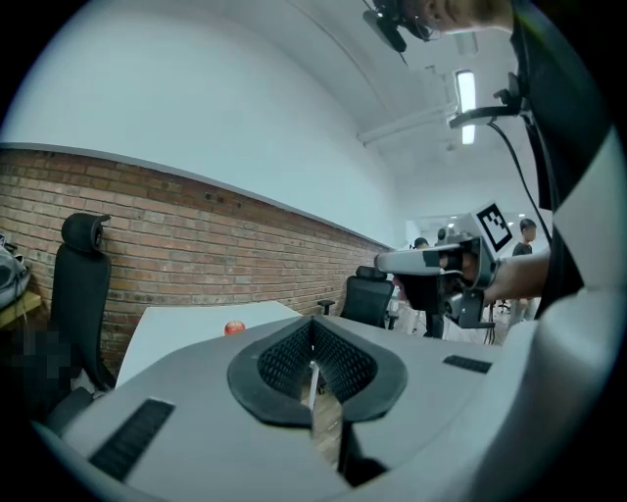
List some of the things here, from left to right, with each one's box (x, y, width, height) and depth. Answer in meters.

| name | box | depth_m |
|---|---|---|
| red apple | [224, 321, 22, 14] | 0.463 |
| black office chair | [317, 266, 81, 63] | 1.474 |

